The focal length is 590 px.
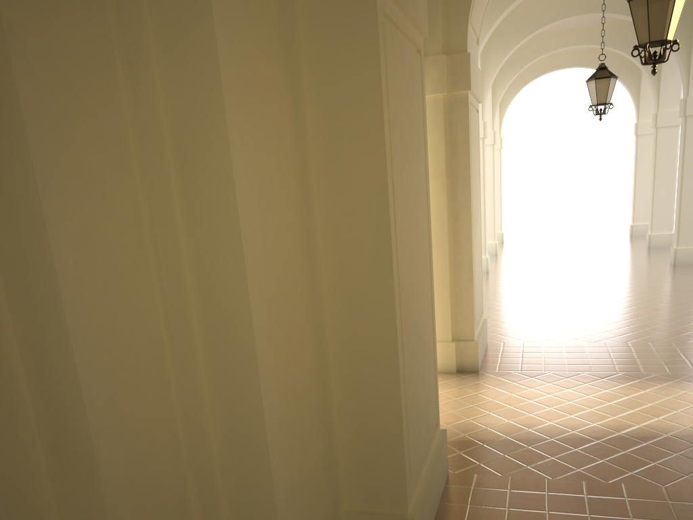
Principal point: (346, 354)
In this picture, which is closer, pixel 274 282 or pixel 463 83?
pixel 274 282

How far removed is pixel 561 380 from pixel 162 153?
615 cm

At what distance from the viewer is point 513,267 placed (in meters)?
17.0

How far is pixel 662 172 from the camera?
1798 cm

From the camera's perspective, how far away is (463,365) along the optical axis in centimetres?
815

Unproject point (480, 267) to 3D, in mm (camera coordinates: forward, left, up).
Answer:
(8869, -2010, 1309)

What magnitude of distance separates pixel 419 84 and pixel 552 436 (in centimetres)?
357

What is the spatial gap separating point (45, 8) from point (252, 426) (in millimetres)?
1875

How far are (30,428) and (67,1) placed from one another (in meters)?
1.58

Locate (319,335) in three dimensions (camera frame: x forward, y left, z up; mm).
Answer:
(3621, 163, 117)

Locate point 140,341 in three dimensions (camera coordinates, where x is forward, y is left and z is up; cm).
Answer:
(252, 88, 6)

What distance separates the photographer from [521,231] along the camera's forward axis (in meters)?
27.9

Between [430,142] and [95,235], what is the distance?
5.96 meters

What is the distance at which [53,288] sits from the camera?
6.90 feet

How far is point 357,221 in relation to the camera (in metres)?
3.50

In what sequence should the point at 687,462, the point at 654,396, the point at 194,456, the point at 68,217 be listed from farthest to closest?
1. the point at 654,396
2. the point at 687,462
3. the point at 194,456
4. the point at 68,217

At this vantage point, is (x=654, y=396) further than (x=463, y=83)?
No

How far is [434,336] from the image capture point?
4.94 m

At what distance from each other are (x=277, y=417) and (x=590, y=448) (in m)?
3.73

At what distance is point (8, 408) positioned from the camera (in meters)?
2.19

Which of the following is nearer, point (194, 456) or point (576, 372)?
point (194, 456)

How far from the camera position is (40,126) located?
2014 mm

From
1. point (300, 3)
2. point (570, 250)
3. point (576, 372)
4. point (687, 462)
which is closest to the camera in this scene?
point (300, 3)
